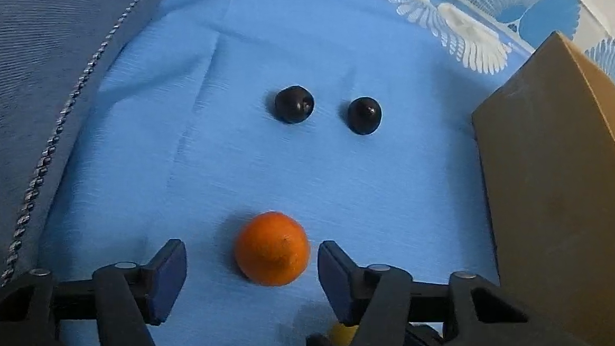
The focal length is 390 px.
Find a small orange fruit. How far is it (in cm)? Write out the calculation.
Location: (272, 247)
Edges: (247, 276), (299, 224)
Span in pixels = √((299 - 247)² + (276 - 224)²) = 74 px
Actual span ≈ 3.7 cm
Distance = focal length × actual span / span in pixels = 390 × 3.7 / 74 = 19.5 cm
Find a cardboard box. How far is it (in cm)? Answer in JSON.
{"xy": [589, 216], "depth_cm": 19.8}
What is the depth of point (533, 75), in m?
0.29
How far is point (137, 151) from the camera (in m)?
0.22
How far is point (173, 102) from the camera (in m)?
0.25
